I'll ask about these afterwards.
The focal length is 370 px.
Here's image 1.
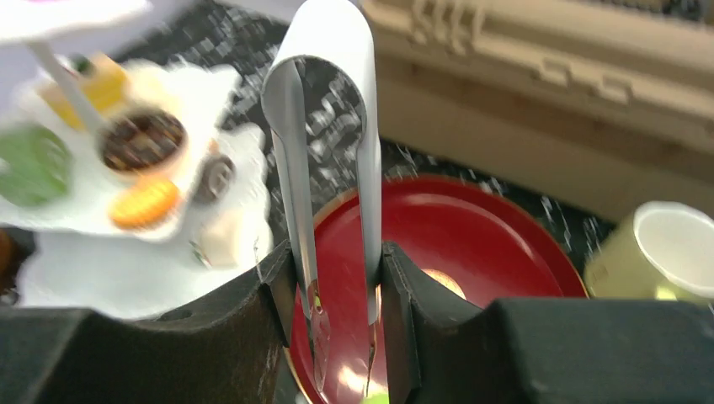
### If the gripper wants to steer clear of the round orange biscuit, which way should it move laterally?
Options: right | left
right

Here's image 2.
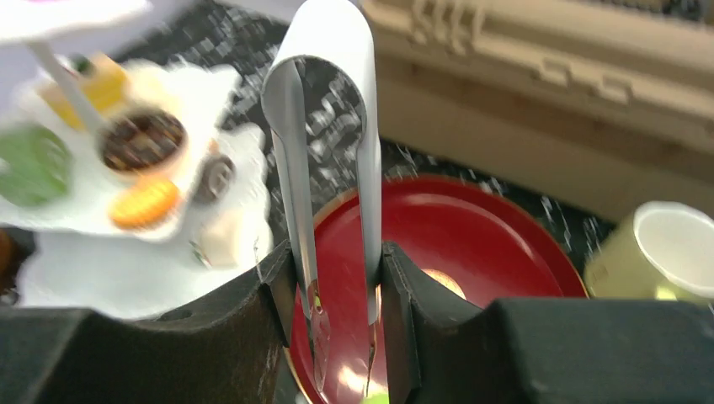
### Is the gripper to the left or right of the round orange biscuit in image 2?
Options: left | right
right

